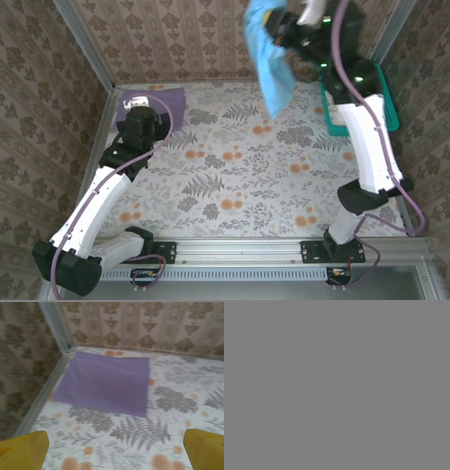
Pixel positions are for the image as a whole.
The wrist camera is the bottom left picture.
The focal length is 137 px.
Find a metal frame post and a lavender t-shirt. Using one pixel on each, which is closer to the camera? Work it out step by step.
Metal frame post: pixel (54, 323), depth ≈ 52.5 cm
Lavender t-shirt: pixel (105, 381), depth ≈ 44.4 cm
Compare the depths: 44.4 < 52.5
Answer: lavender t-shirt
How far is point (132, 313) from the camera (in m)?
0.464
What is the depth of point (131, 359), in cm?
48.6
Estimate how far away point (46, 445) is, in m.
0.092
